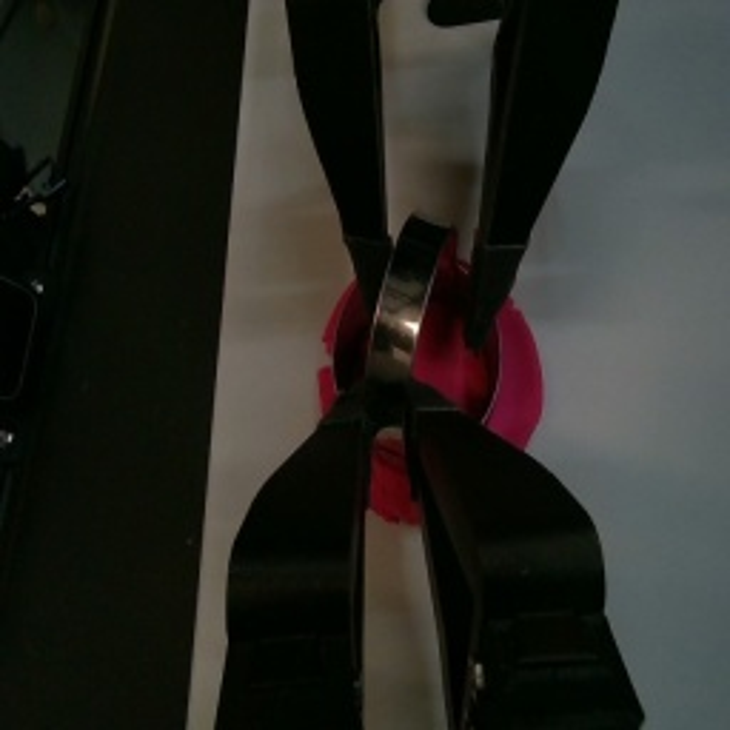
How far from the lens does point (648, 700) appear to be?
0.453 ft

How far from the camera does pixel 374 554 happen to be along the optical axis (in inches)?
6.17

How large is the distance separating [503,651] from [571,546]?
1.7 cm

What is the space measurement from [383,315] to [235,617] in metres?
0.070

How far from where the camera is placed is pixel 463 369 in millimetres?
153

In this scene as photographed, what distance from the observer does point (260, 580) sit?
0.071m

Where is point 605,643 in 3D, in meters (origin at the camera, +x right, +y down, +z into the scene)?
(0.038, 0.032, 0.068)

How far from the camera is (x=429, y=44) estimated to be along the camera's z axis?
0.629 ft

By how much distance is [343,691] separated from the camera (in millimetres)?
65

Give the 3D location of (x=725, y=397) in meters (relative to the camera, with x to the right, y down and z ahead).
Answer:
(0.126, 0.008, 0.153)

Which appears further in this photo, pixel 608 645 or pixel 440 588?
pixel 440 588

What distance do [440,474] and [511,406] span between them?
5.9cm

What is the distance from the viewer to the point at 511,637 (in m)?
0.069

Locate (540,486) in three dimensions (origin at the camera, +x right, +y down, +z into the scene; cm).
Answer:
(3.4, 1.7, 8.4)

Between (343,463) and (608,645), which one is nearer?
(608,645)

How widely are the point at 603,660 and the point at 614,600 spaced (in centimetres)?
9.5

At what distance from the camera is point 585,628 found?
0.069m

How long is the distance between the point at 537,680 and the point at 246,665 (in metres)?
0.043

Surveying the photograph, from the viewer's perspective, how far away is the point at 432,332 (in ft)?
0.506

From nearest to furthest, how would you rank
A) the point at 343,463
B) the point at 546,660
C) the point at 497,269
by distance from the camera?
the point at 546,660 < the point at 343,463 < the point at 497,269

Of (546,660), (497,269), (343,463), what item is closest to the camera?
(546,660)

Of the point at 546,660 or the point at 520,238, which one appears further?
the point at 520,238

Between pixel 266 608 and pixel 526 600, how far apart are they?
0.135ft
